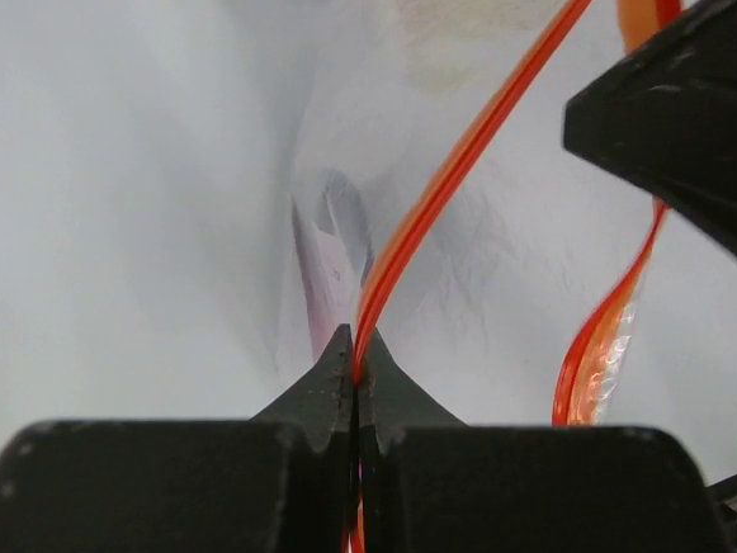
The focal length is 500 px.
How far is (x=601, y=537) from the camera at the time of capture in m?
0.029

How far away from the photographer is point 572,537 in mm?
29

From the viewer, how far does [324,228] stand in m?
0.353

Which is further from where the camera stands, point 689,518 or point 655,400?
point 655,400

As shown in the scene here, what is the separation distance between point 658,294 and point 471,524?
1.241ft

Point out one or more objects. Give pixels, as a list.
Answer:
- strip (459,159)

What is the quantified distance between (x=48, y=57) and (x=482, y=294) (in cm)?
35.1

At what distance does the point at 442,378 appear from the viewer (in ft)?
1.175

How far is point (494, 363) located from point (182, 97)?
0.958 feet

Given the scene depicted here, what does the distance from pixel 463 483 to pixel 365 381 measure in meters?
0.070

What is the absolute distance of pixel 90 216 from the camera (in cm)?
35.3

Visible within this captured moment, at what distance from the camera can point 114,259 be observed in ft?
1.167

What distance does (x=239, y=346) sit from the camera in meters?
0.359

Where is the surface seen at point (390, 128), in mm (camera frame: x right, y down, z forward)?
(15, -104, 345)

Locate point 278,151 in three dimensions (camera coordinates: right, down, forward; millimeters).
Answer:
(-64, -89, 347)

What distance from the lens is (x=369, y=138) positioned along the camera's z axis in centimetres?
34.5

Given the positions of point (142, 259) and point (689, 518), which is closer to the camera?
point (689, 518)
